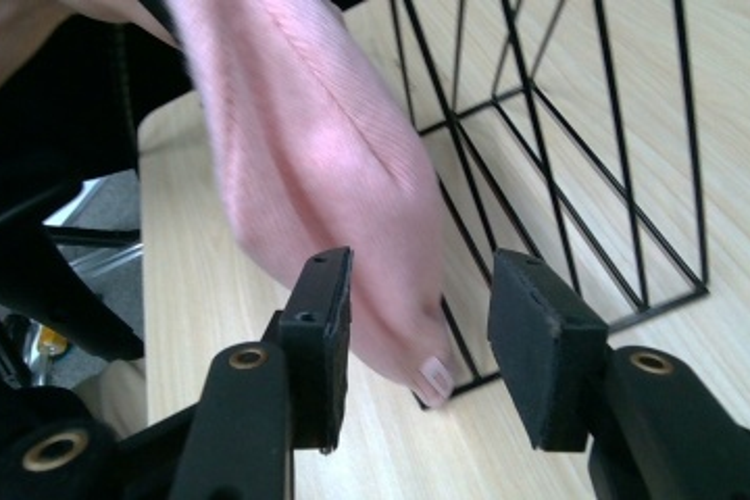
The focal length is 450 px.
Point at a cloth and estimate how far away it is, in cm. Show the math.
Location: (321, 157)
Opposite edges: (233, 222), (432, 168)
Apparent size = √((432 − 233)² + (222 − 168)²) = 206 px
True size ≈ 6.6 cm
Distance from the camera = focal length × true size / apparent size = 450 × 6.6 / 206 = 14.4 cm
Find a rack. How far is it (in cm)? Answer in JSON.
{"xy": [582, 157], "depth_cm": 29.3}
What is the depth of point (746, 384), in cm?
20.9
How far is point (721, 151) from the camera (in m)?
0.267
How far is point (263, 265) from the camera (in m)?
0.149
